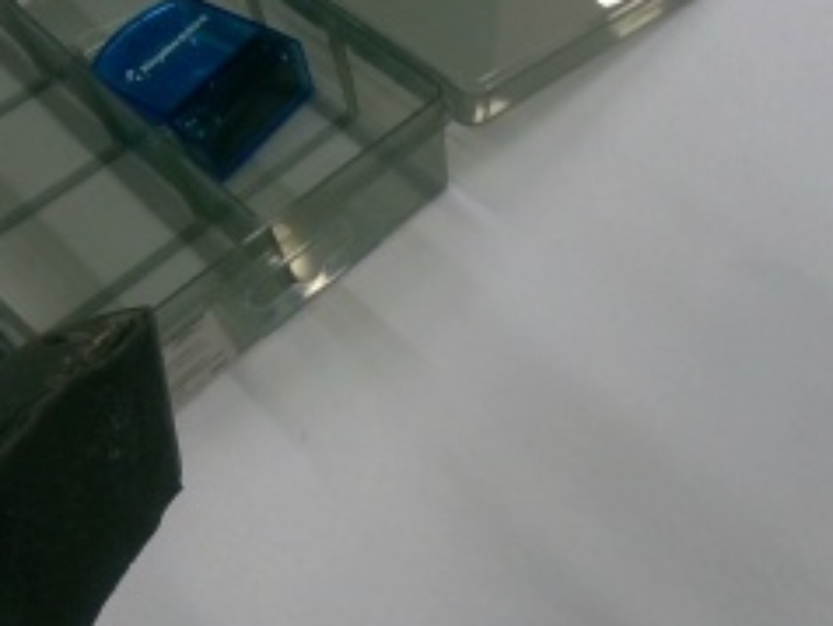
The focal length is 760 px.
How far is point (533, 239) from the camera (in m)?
0.240
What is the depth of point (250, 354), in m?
0.223
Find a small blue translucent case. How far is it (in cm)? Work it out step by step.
Location: (211, 75)
Edges: (144, 14), (277, 127)
Size in pixels = sqrt((277 - 144)^2 + (127 - 14)^2) = 175 px
True size: about 6.0 cm
Depth = focal length * true size / size in pixels = 760 * 6.0 / 175 = 26.1 cm
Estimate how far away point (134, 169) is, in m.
0.256
